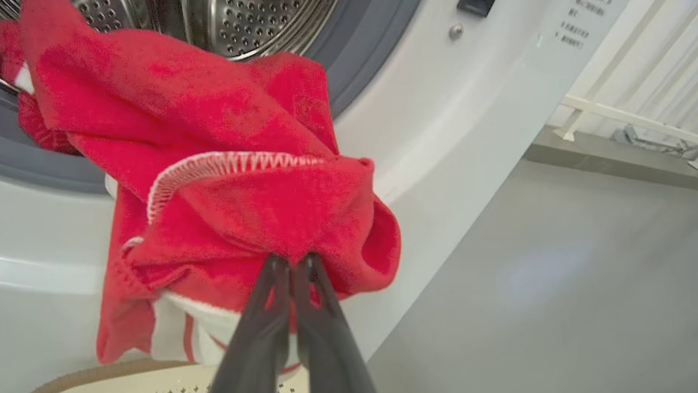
[request] I want the one farther from the camera, the spot at (499, 231) or the spot at (361, 314).
[reply] The spot at (499, 231).
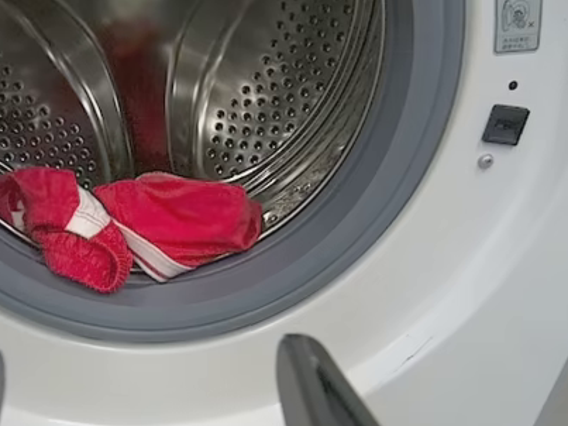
[request] I want the one farther from the camera, the clothes at (120, 222) or the spot at (35, 61).
[reply] The spot at (35, 61).
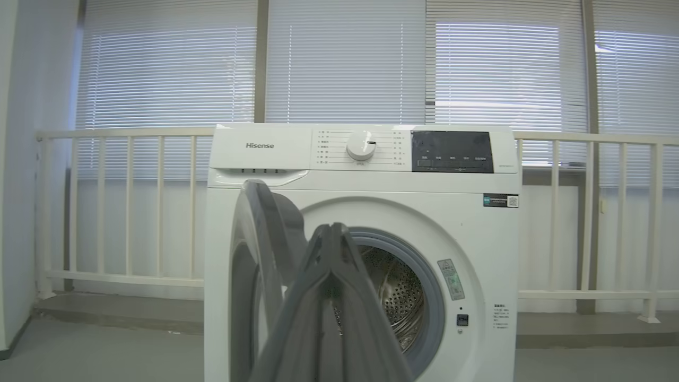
[request] I want the one farther from the camera, the washing machine at (361, 181) or the white railing at (122, 133).
[reply] The white railing.
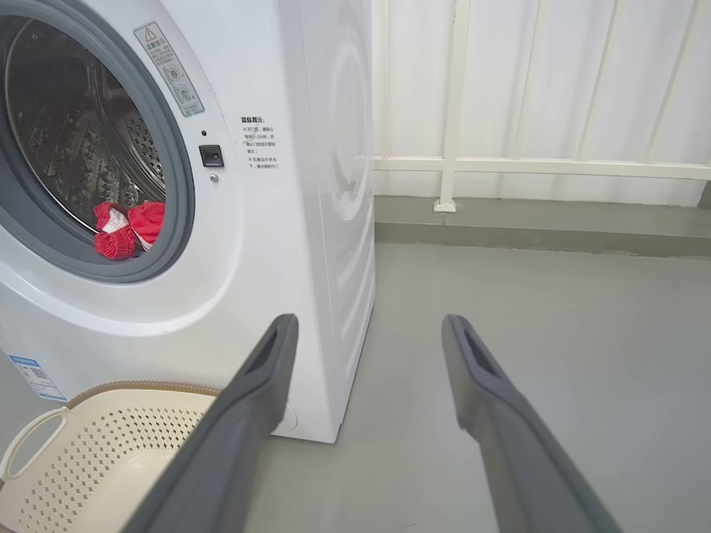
[request] I want the one farther from the camera, the spot at (612, 152) or the clothes at (126, 227).
[reply] The spot at (612, 152).
